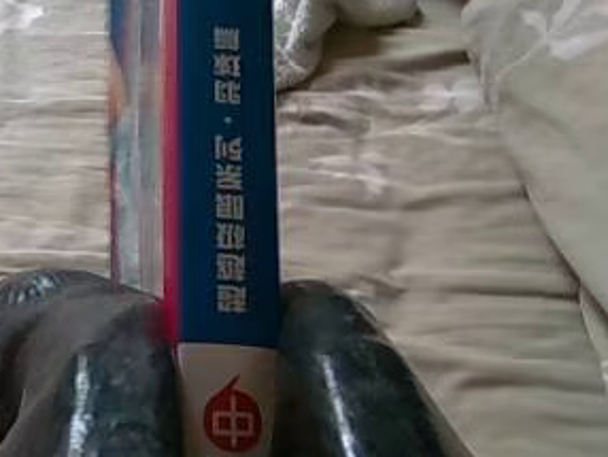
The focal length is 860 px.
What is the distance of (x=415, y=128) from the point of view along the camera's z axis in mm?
598

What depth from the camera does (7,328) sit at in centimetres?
9.0

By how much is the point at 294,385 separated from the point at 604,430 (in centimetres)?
39.0

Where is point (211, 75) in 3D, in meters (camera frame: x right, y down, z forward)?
(-0.010, -0.015, 0.087)

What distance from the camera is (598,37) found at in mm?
526

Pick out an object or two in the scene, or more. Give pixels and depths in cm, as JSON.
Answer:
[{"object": "thin blue book", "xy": [215, 132], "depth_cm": 8.5}]

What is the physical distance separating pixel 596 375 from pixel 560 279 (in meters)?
0.066

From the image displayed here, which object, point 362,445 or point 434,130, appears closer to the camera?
point 362,445

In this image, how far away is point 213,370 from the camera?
0.260 feet

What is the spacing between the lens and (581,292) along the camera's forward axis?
1.529ft

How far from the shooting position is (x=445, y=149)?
0.582 m

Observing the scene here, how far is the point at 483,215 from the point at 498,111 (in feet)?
0.256

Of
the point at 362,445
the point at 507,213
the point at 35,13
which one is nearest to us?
the point at 362,445

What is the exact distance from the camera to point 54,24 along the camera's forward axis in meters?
0.665

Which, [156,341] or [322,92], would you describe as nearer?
[156,341]

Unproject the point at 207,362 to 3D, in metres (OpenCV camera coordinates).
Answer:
(-0.009, 0.013, 0.079)

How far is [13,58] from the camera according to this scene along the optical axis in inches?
25.07

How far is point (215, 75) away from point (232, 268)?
0.066ft
